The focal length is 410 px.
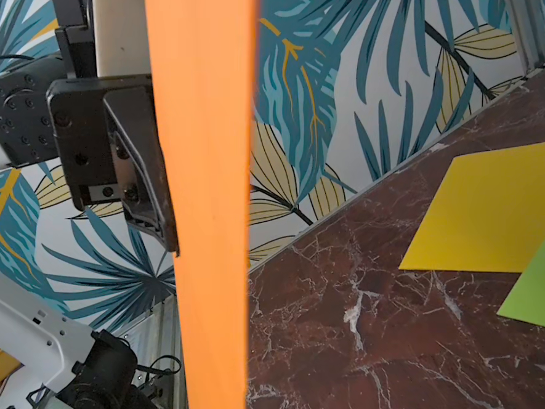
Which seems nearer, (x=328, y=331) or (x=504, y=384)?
(x=504, y=384)

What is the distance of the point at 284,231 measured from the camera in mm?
803

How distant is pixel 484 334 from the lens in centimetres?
39.2

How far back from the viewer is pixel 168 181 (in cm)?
16.2

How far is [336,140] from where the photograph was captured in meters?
0.77

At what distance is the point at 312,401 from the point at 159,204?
13.74 inches

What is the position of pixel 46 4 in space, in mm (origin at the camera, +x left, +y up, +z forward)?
(327, 264, 613)

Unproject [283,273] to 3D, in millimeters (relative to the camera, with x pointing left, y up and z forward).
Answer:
(-15, -105, 653)

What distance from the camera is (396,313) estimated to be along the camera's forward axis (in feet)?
1.53

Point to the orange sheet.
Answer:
(210, 156)

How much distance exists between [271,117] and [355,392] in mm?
454

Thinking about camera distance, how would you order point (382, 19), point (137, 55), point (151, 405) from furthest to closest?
point (382, 19) > point (151, 405) > point (137, 55)

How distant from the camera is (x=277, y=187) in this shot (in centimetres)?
77.2

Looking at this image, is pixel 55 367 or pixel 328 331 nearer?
pixel 55 367

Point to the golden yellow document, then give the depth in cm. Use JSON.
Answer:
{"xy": [497, 206], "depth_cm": 51.7}

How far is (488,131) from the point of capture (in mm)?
649

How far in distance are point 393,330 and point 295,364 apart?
121 millimetres

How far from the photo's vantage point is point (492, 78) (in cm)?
78.7

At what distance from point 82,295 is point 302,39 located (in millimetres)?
585
